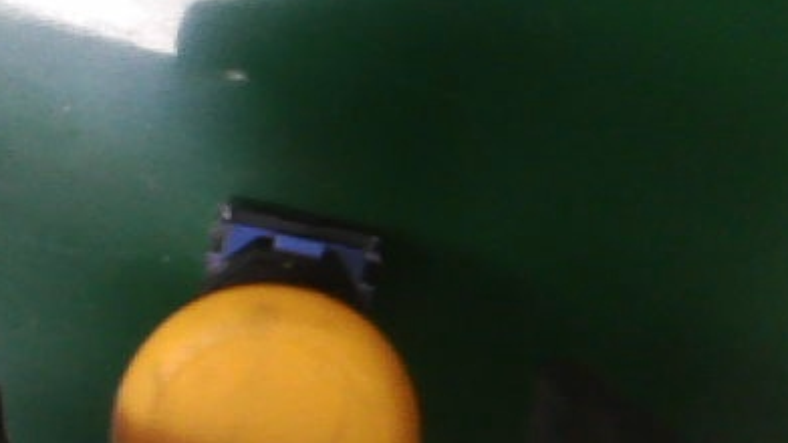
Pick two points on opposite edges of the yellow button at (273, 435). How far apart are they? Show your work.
Physical size ≈ 3.7 cm
Endpoints: (113, 435), (418, 435)
Size in pixels = 418 - 113 = 305 px
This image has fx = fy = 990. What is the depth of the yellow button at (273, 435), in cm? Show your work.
Depth = focal length × physical size / size in pixels = 990 × 3.7 / 305 = 12.0 cm
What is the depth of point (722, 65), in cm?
18.4
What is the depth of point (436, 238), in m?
0.190
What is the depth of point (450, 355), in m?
0.193
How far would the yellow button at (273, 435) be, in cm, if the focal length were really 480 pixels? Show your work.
Depth = focal length × physical size / size in pixels = 480 × 3.7 / 305 = 5.8 cm
